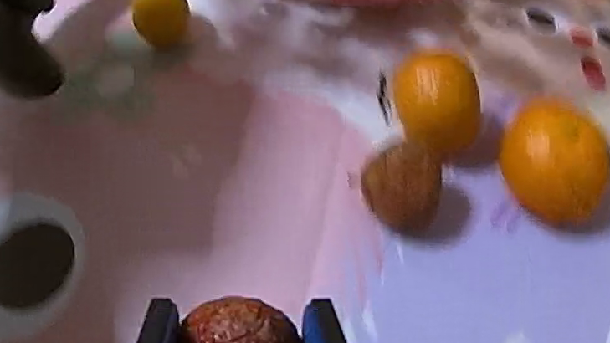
**Is the small brown fruit @ x=402, y=180 too wide to fit between gripper fingers that open to 6 centimeters?**
No

**In which direction, left or right, would the small brown fruit @ x=402, y=180 need to slide to be horizontally centred in this wrist-camera image?**
Left

